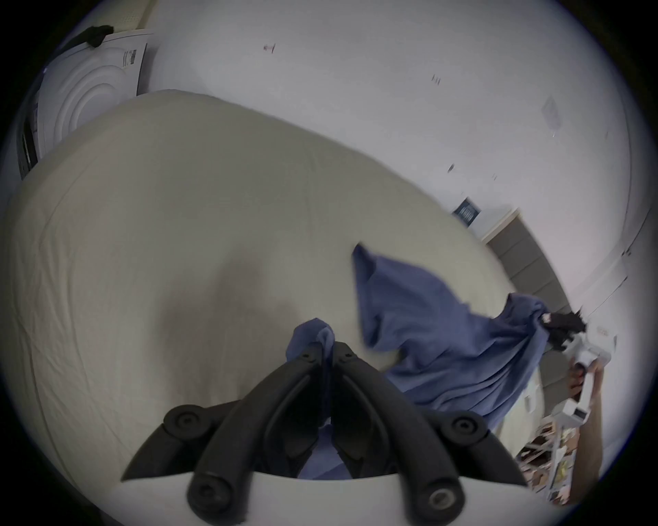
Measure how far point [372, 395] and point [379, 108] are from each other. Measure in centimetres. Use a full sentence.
distance from point [372, 395] to point [379, 108] is roughly 89.2 cm
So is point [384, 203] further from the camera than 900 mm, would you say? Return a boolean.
False
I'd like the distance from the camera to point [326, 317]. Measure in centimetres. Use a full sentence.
Point [326, 317] appears at a camera distance of 21.3 cm.
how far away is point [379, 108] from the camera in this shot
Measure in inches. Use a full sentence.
Point [379, 108] appears at a camera distance of 23.8 in.
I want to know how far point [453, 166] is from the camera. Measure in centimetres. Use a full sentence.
In this image, the depth of point [453, 166] is roughly 76.3 cm.
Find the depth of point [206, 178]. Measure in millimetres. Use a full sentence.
The z-distance from the camera to point [206, 178] is 241 mm.
